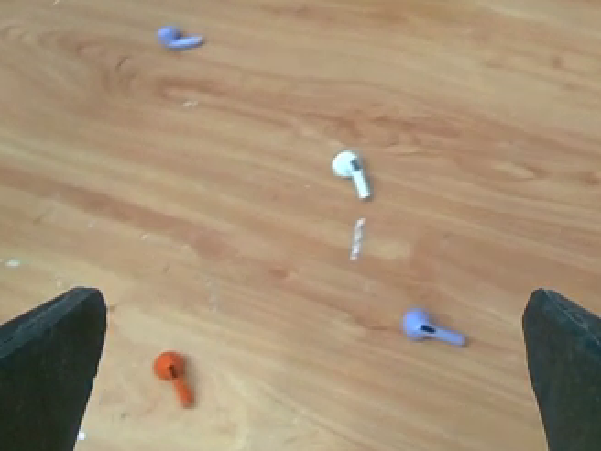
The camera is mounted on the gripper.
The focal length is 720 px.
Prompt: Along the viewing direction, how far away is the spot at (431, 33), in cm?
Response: About 46.0cm.

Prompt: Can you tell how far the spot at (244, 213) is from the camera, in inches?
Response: The depth is 17.1in.

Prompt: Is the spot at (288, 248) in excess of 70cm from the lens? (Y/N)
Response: N.

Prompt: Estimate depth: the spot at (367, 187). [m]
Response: 0.416m or so.

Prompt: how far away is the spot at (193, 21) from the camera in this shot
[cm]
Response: Approximately 51.5cm.

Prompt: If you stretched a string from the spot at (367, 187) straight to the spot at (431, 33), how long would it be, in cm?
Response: I get 12.1cm.

